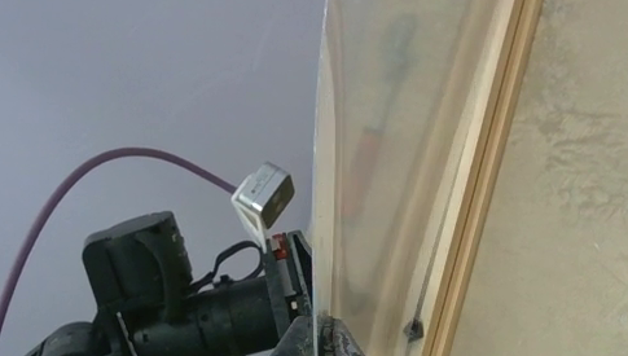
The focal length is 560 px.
From the camera, how far is the spot at pixel (531, 203)? In centimetres, please. Answer: 36.7 cm
Estimate how far from the lens the spot at pixel (578, 330) is. In centimetres, please. Answer: 30.6 cm
Estimate the distance that separates the spot at pixel (194, 205) and the spot at pixel (594, 215). In centimetres, please. Answer: 49.4 cm
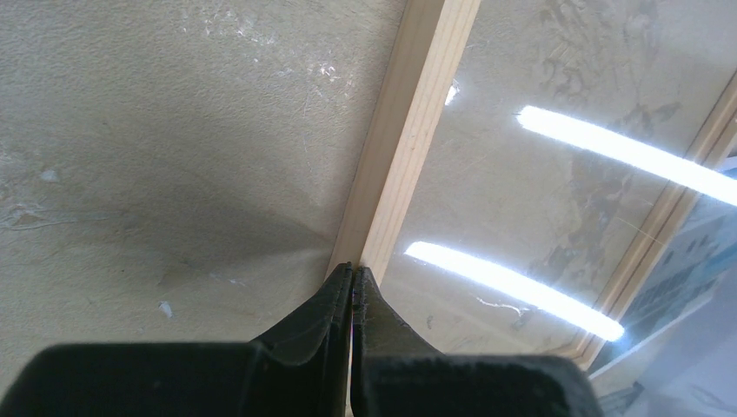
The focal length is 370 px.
From the camera, how far is the spot at pixel (113, 121)? In centimetres, please. Answer: 10.1 cm
Estimate how far from the lens the spot at pixel (62, 112) is. In centimetres, please. Answer: 9.4 cm
Estimate the distance that separates the spot at pixel (604, 69) and the spot at pixel (62, 112). In centimetres, please. Answer: 24.0 cm
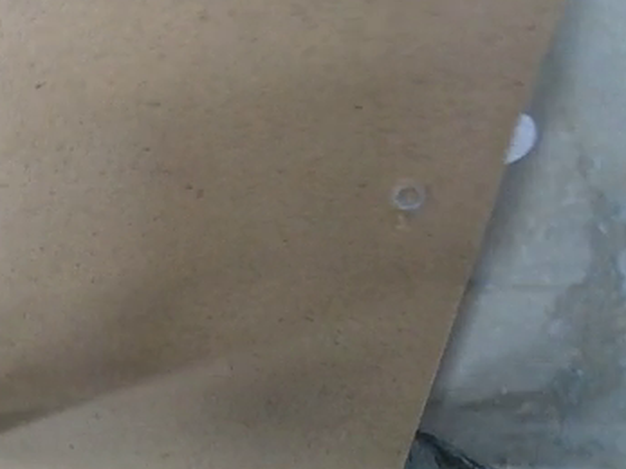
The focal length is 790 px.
From the camera, how far is the spot at pixel (280, 280)? In centimetres, please. Answer: 13.2 cm
Estimate how far from the lens the spot at pixel (451, 404) is. In centimetres, please. Answer: 14.4 cm
Estimate the distance that separates the spot at pixel (524, 356) and the spot at pixel (432, 406). In centimetres, please. Answer: 1.9 cm
